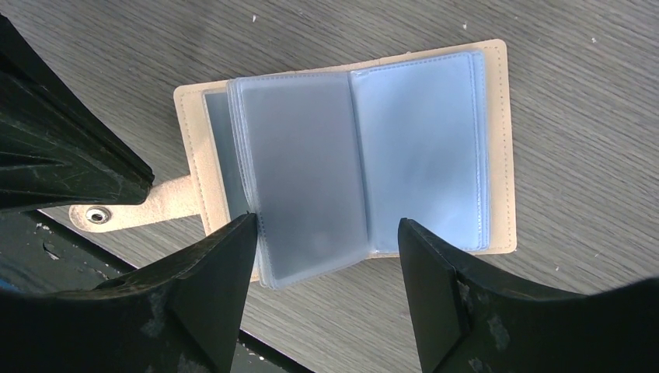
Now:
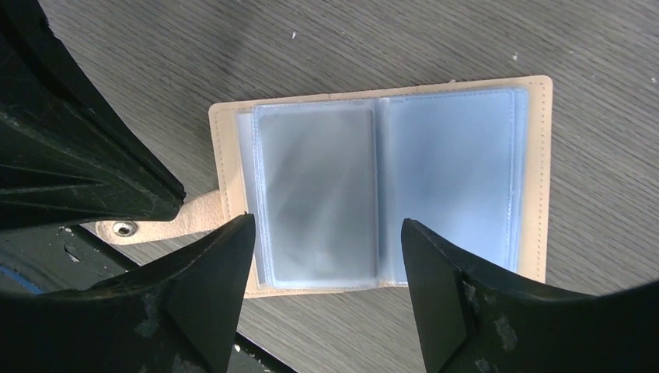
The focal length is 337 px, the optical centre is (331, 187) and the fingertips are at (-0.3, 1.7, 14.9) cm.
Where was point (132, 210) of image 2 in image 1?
[99, 193]
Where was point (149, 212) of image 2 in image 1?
[117, 195]
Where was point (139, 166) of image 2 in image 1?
[100, 146]
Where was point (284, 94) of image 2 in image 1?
[250, 75]
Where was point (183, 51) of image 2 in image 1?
[148, 41]
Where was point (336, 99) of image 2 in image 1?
[306, 73]
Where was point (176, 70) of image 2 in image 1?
[142, 60]
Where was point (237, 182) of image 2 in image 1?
[209, 166]
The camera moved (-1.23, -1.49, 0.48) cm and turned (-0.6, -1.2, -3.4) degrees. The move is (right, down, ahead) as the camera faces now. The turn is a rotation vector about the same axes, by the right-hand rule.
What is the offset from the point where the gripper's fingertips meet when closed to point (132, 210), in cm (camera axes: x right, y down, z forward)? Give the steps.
Match in image 1: (99, 193)
Lens distortion: small
With the camera's turn undone = (99, 193) rotated by (0.6, 1.2, 3.4) degrees = (109, 176)
Disparity in y = 176 - 210 = -34 px
Pixels from centre = 176 - 187 = -11 px
Depth = (focal length · move down - pixels from centre · move ahead) / disparity = (337 · (-1.49) - (-11) · 0.48) / (-34) = (-502.13 - (-5.28)) / (-34) = -496.85 / (-34) = 14.6 cm
Right of the camera = (x - centre x) · depth / focal length = (132 - 331) · 14.6 / 337 = -8.6 cm
Down from the camera = (y - centre y) · depth / focal length = (210 - 187) · 14.6 / 337 = 1.0 cm
Offset = (right, down, depth) - fingertips = (-8.6, 1.0, 14.6) - (-0.3, 1.7, 14.9) = (-8.3, -0.7, -0.3) cm
Between the fingers? no
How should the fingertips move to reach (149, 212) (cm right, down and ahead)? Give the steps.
Match in image 1: (117, 195)
Lens distortion: small
With the camera's turn undone = (117, 195) rotated by (0.6, 1.2, 3.4) degrees = (127, 179)
Disparity in y = 179 - 212 = -33 px
Pixels from centre = 179 - 187 = -8 px
Depth = (focal length · move down - pixels from centre · move ahead) / disparity = (337 · (-1.49) - (-8) · 0.48) / (-33) = (-502.13 - (-3.84)) / (-33) = -498.29 / (-33) = 15.1 cm
Right of the camera = (x - centre x) · depth / focal length = (149 - 331) · 15.1 / 337 = -8.2 cm
Down from the camera = (y - centre y) · depth / focal length = (212 - 187) · 15.1 / 337 = 1.1 cm
Offset = (right, down, depth) - fingertips = (-8.2, 1.1, 15.1) - (-0.3, 1.7, 14.9) = (-7.9, -0.6, 0.2) cm
Between the fingers? no
